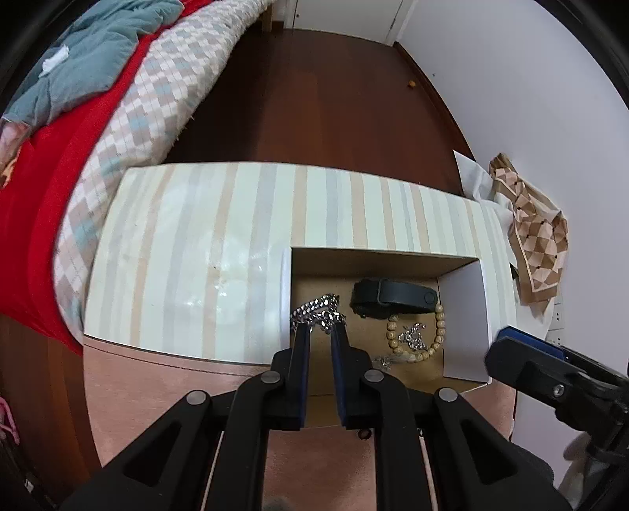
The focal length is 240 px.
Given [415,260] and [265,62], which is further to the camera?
[265,62]

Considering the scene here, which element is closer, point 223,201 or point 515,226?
point 223,201

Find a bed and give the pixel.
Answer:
[130, 98]

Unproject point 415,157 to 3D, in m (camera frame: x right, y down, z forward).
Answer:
(0.450, -0.494, 0.943)

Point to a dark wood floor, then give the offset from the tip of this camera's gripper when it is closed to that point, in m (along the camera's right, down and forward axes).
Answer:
[334,98], offset (0.091, -0.862, 0.842)

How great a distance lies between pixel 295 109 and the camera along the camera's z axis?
903 millimetres

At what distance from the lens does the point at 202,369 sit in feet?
0.629

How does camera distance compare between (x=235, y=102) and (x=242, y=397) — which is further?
(x=235, y=102)

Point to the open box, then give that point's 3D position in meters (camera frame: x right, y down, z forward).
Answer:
(464,314), at (0.151, 0.049, 0.208)

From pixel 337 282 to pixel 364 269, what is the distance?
0.114 ft

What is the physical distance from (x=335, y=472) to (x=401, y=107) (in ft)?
4.799

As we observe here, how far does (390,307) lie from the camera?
203 mm

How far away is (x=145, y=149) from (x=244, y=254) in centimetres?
23.2

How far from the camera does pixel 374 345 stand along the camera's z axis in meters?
0.225

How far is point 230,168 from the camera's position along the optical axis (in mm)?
252

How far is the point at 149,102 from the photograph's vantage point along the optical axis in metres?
0.248

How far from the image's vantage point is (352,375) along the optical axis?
8.5 centimetres

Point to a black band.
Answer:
(393, 300)

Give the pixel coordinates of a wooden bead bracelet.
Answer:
[436,334]

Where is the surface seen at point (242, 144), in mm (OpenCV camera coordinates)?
(-279, -467, 802)

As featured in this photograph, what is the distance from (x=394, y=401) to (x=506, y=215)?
851 millimetres

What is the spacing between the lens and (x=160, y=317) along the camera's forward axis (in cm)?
19.7

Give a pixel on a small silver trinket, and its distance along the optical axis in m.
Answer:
(411, 337), 0.231 m
